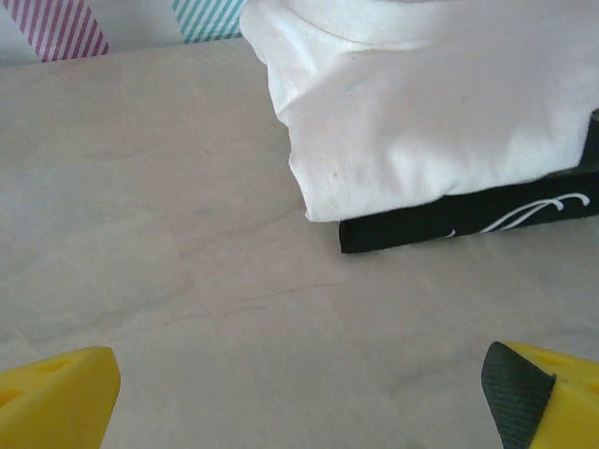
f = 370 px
Input: For point column 138, row 102 and point column 224, row 354, whose distance to the camera is larger?
Options: point column 138, row 102 | point column 224, row 354
Output: point column 138, row 102
Input: Work out how much farther point column 138, row 224 lies from the camera than point column 313, row 339 does.
Options: 294 millimeters | 61 millimeters | 134 millimeters
Output: 61 millimeters
Input: Which is closer to the camera if you compare point column 355, row 72 and point column 418, row 174?
Options: point column 355, row 72 | point column 418, row 174
Output: point column 418, row 174
Input: Estimate how far from the lens point column 354, row 340 is.
Options: 175 millimeters | 363 millimeters
Output: 175 millimeters
